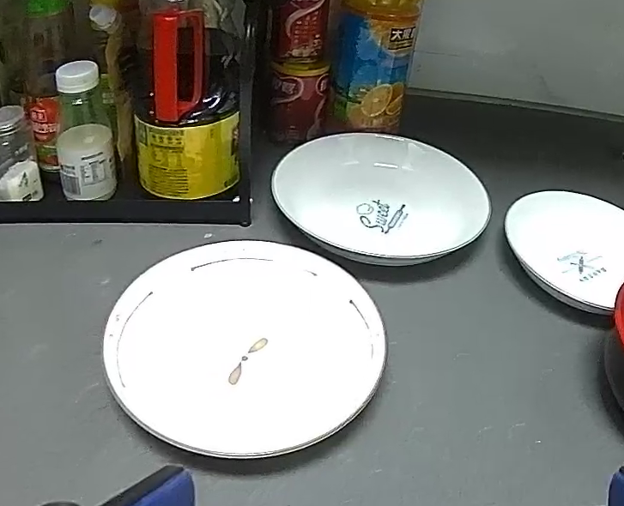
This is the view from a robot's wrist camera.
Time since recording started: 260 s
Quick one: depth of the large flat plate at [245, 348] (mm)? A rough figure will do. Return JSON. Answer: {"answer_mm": 447}
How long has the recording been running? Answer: It has been running for 260 seconds.
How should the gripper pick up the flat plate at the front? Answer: Gently, by its rim.
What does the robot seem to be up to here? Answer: It seems to be getting ready to handle the dishes on the counter.
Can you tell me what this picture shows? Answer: A grey counter holds white dishes, with bottles and jars on a black rack and drinks containers at the back, and parts of a blue gripper show at the bottom edge.
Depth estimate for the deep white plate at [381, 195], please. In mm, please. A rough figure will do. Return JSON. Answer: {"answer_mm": 607}
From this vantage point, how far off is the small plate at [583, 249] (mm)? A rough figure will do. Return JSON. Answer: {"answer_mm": 564}
